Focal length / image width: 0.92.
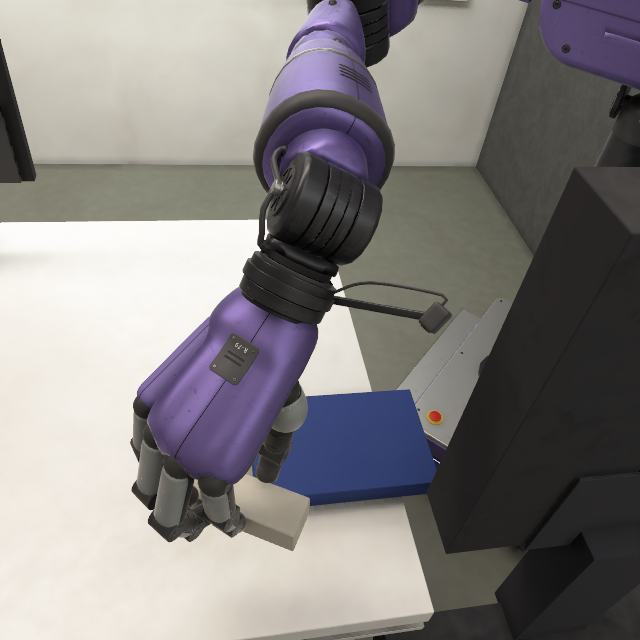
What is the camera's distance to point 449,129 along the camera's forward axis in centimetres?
302.5

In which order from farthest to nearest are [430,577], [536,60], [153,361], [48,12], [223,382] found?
1. [536,60]
2. [48,12]
3. [430,577]
4. [153,361]
5. [223,382]

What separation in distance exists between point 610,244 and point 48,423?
0.848 m

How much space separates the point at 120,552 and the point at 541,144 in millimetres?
2421

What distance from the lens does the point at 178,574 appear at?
796mm

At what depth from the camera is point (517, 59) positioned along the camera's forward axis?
274.7 cm

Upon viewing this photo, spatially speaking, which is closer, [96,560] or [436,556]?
[96,560]

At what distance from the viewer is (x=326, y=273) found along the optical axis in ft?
1.825

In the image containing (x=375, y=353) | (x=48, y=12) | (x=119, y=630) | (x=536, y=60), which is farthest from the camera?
(x=536, y=60)

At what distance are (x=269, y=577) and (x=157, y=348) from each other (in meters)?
0.461

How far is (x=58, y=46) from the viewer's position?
8.046 ft

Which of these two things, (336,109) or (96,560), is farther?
(96,560)

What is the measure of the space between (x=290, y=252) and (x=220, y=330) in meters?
0.097

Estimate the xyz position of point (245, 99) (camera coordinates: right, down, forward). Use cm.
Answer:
(-34.5, -102.1, 274.0)

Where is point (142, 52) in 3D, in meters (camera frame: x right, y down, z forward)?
(-0.756, -1.140, 2.522)

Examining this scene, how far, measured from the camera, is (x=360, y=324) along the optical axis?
225.4 centimetres

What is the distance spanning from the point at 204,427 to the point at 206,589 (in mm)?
379

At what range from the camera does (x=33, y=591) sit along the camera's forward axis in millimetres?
762

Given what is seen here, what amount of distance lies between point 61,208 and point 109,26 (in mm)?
779

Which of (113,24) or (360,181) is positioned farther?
(113,24)

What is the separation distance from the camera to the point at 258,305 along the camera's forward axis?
0.534m

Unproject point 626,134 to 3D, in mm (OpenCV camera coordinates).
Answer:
(602, -365, 1164)

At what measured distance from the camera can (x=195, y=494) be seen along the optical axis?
0.654 m
